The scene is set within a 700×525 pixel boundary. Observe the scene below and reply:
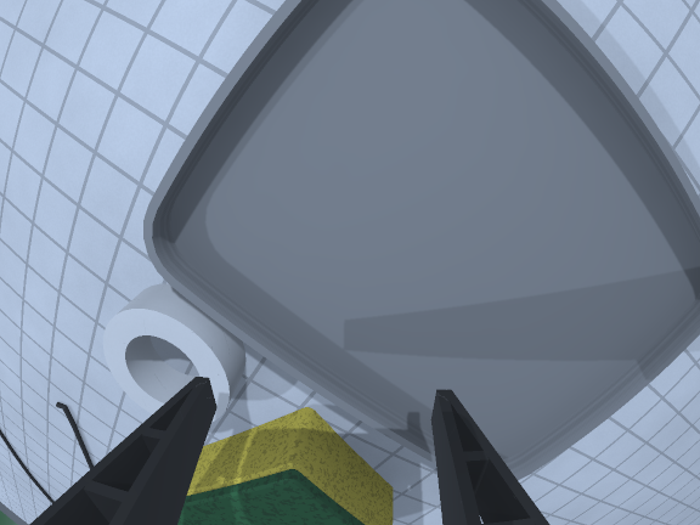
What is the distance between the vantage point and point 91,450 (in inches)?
7.36

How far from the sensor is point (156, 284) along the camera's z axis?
133mm

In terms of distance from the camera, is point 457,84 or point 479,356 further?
point 479,356

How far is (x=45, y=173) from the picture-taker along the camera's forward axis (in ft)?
0.39

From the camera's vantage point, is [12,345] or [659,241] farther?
[12,345]

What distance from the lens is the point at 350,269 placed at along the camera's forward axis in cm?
12.1

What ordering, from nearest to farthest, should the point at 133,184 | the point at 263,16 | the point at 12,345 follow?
the point at 263,16 < the point at 133,184 < the point at 12,345

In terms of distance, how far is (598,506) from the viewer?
170 mm

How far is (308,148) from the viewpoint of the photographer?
10.7 cm

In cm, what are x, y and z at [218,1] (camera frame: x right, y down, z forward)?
(-4.0, -7.7, 9.5)

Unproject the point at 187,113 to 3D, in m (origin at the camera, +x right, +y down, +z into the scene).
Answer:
(-0.050, -0.046, 0.109)

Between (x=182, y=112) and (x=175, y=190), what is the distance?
2.5cm

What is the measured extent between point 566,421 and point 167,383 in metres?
0.16

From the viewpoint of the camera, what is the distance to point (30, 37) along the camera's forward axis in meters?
0.10

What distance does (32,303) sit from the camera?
0.480 ft

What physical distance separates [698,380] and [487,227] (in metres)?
0.14

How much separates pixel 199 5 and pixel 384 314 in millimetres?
114

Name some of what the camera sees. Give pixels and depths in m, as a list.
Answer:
- tray (440, 212): 0.111 m
- sponge (286, 494): 0.116 m
